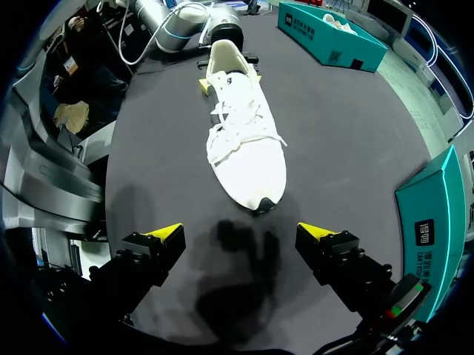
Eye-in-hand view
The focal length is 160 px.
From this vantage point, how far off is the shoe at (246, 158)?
0.191 meters.
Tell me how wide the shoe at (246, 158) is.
0.086 meters.
